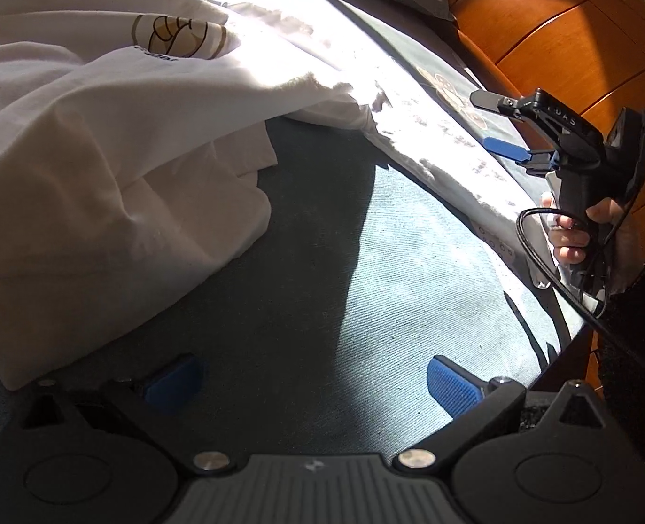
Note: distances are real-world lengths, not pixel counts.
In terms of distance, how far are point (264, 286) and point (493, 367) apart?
0.195 m

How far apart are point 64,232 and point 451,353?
0.236 metres

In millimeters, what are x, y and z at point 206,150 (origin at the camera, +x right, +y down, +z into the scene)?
(-59, -57, 164)

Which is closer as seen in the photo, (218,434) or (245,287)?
(218,434)

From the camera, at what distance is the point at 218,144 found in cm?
17.2

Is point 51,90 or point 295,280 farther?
point 295,280

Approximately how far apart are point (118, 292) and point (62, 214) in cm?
3.3

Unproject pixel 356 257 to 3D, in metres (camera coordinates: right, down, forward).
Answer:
(0.022, -0.003, 0.223)

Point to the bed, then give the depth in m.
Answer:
[365,287], 0.214 m

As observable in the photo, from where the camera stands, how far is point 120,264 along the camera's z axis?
90mm

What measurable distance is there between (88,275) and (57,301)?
15 mm

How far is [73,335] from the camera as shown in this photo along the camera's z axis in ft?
0.313

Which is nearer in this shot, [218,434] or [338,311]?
[218,434]

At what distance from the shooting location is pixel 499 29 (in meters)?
0.695

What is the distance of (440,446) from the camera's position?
0.061 metres

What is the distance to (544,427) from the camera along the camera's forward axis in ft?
0.198

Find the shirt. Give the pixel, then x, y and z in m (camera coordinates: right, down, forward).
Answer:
(97, 155), at (-0.063, -0.030, 0.079)

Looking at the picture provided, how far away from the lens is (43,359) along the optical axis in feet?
0.298

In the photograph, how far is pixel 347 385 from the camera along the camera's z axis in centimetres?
17.6
